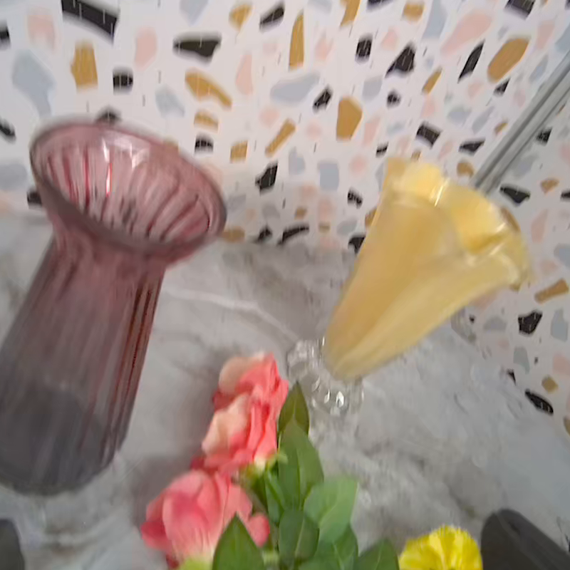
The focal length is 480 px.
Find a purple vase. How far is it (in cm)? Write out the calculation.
Location: (45, 410)
Edges: (62, 491), (138, 134)
Span in the image = √((138 − 62)² + (491 − 134)²) = 365 px
Actual span ≈ 22.1 cm
Depth = focal length × actual span ÷ span in the image = 480 × 22.1 ÷ 365 = 29.1 cm
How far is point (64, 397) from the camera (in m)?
0.281
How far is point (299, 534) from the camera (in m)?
0.353
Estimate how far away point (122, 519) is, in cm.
33.4
